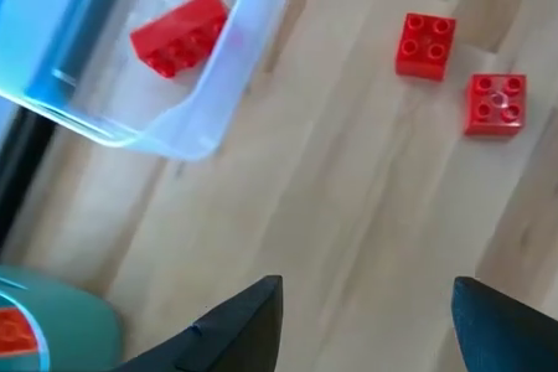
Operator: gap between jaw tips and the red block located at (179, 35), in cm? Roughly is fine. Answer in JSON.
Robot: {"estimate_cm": 23}
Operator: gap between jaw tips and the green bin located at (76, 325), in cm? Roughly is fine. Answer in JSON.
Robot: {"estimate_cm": 21}
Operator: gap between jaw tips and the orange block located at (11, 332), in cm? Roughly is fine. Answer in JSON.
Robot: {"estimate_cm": 27}
